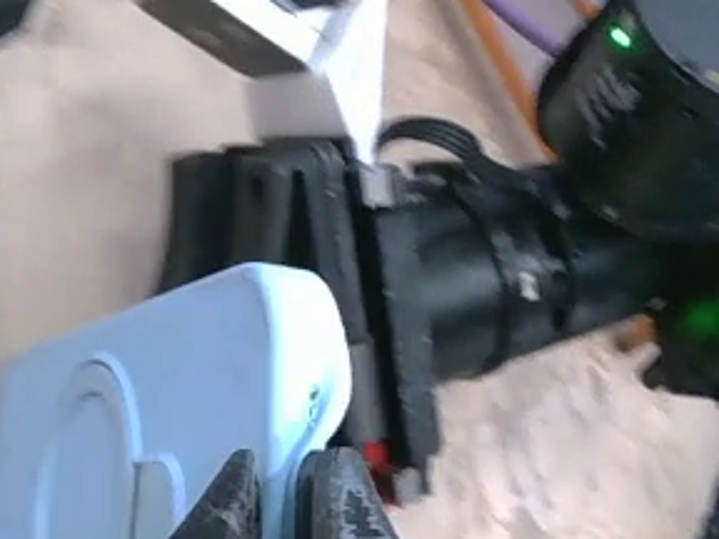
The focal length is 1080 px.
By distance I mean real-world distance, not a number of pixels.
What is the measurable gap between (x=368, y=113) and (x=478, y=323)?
64mm

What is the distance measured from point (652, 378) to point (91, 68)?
223 mm

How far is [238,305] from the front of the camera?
0.153 meters

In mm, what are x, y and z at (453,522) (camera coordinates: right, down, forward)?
(36, 98, 414)

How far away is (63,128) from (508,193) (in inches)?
6.12

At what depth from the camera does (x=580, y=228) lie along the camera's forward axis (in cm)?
30.7

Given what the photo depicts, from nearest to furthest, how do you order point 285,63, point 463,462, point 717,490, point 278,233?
1. point 278,233
2. point 285,63
3. point 463,462
4. point 717,490

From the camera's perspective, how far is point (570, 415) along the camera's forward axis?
1.687 ft

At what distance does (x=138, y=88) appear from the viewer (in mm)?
402

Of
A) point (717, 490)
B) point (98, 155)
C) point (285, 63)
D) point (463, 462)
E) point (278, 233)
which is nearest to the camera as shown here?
point (278, 233)

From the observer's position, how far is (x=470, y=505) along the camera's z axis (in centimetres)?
42.8

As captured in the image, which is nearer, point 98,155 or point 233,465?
point 233,465

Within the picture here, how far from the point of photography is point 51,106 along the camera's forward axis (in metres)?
0.366

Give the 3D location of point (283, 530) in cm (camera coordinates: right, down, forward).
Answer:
(-0.8, 2.7, 11.2)

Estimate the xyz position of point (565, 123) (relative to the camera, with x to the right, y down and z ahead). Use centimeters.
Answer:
(5.6, -3.9, 29.1)

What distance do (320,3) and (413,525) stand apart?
0.208 meters

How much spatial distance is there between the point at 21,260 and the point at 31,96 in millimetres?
66

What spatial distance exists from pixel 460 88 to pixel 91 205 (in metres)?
0.288

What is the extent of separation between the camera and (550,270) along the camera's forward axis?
0.303 metres

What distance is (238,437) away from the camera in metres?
0.147

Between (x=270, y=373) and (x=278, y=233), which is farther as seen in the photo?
(x=278, y=233)

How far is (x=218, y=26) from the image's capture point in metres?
0.275
